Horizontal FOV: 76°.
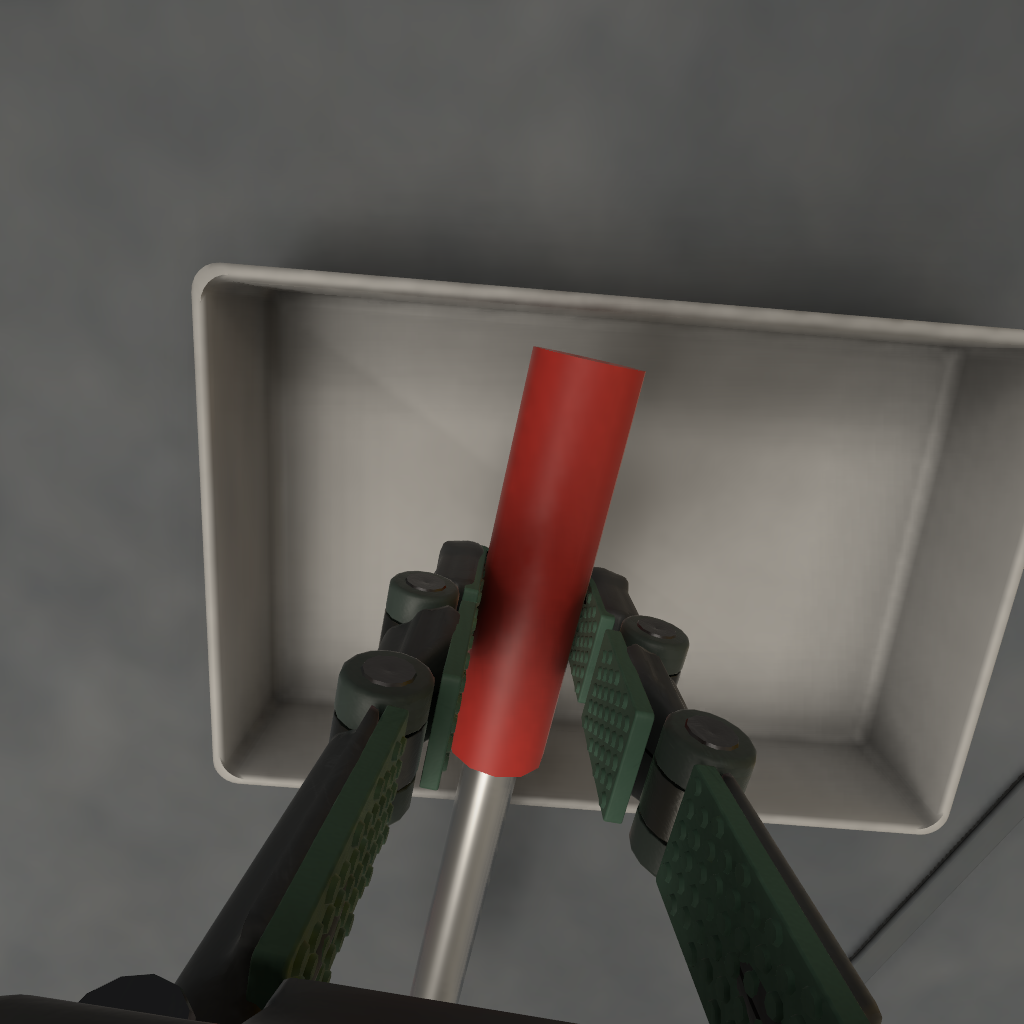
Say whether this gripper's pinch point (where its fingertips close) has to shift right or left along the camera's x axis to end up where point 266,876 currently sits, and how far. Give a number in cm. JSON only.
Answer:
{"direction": "left", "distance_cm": 3.2}

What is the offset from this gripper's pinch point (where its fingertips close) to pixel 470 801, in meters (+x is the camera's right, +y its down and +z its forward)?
(-0.016, 0.052, 0.016)

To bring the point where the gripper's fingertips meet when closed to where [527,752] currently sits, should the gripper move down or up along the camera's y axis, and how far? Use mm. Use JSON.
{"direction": "down", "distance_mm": 35}

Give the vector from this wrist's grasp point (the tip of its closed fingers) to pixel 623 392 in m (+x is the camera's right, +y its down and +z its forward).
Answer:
(0.021, -0.057, -0.020)

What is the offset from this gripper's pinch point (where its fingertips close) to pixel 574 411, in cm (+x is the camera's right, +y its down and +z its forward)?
(1.0, -5.2, -2.1)

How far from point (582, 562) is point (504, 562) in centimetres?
1.9

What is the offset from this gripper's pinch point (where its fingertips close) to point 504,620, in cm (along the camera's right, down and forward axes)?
(-0.6, -0.2, -0.6)

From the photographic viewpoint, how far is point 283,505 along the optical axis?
0.770ft

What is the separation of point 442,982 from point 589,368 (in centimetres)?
19.0

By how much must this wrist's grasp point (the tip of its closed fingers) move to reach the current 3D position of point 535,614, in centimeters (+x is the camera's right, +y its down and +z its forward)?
(0.2, -0.4, -0.8)

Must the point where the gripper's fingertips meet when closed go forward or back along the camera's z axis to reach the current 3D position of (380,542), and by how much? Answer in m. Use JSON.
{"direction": "forward", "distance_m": 0.070}

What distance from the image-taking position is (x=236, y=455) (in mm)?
200

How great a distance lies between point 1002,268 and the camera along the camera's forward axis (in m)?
0.21

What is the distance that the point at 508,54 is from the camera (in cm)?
20.0

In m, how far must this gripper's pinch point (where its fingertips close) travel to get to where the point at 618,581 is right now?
0.03

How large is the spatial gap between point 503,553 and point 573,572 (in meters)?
0.02

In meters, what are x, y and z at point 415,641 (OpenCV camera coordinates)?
(-0.019, 0.025, 0.125)

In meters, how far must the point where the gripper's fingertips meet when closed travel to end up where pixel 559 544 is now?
0.03

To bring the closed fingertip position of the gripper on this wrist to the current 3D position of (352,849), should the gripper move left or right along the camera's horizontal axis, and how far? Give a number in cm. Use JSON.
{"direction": "left", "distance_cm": 2.4}

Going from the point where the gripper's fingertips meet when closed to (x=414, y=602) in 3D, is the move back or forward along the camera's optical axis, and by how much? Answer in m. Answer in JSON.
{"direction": "back", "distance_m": 0.028}
